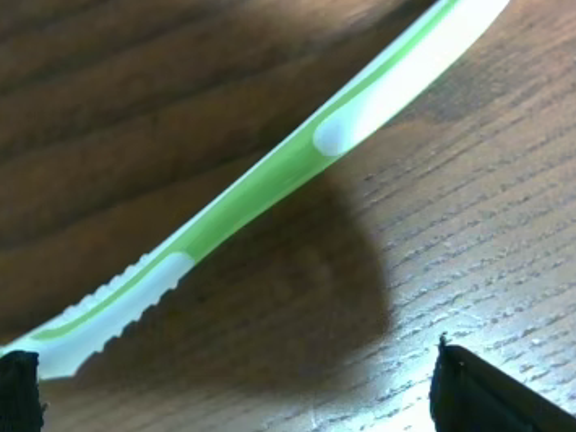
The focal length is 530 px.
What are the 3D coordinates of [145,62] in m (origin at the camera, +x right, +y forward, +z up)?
(-0.029, 0.103, 0.031)

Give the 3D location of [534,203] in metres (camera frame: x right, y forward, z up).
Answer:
(0.050, 0.115, 0.003)

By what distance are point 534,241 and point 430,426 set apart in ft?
0.15

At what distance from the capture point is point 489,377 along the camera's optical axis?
84 mm

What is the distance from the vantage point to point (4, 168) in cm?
10.3

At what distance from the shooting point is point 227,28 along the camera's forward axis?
0.10 metres

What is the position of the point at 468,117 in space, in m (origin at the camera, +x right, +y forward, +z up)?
(0.036, 0.112, 0.020)

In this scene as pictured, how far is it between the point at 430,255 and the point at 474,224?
0.43 inches

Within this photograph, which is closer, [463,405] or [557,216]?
[463,405]

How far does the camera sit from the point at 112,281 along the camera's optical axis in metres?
0.11

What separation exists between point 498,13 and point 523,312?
0.06 m

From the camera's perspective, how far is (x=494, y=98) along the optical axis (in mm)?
112

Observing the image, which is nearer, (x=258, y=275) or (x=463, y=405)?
(x=463, y=405)

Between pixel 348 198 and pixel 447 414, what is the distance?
0.142 feet

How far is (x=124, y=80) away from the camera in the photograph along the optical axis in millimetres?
103

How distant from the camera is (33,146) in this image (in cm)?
10.3

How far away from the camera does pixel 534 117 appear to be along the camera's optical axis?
113 mm

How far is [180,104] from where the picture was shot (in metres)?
0.10

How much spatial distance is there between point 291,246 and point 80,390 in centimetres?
5.5
